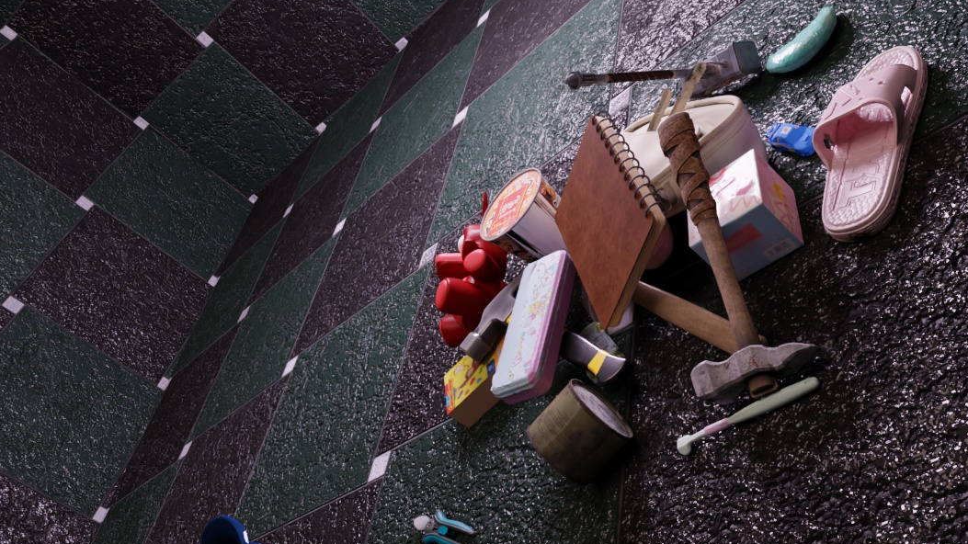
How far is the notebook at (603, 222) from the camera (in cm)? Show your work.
Edges: (593, 116), (608, 328)
Actual size across the view ~ 24.9 cm
Size in the image = sqrt((608 - 593)**2 + (328 - 116)**2) = 213 px
Focal length ~ 840 px
Depth = focal length * actual size / size in the image = 840 * 24.9 / 213 = 98.2 cm
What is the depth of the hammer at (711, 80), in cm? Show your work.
Edges: (570, 87), (758, 53)
Actual size across the view ~ 23.6 cm
Size in the image = sqrt((758 - 570)**2 + (87 - 53)**2) = 191 px
Depth = focal length * actual size / size in the image = 840 * 23.6 / 191 = 103.8 cm
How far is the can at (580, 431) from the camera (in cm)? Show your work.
Edges: (608, 401), (548, 464)
Actual size across the view ~ 9.3 cm
Size in the image = sqrt((608 - 548)**2 + (464 - 401)**2) = 87 px
Depth = focal length * actual size / size in the image = 840 * 9.3 / 87 = 89.8 cm
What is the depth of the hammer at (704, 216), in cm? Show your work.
Edges: (660, 123), (796, 370)
Actual size across the view ~ 27.9 cm
Size in the image = sqrt((796 - 660)**2 + (370 - 123)**2) = 282 px
Depth = focal length * actual size / size in the image = 840 * 27.9 / 282 = 83.1 cm
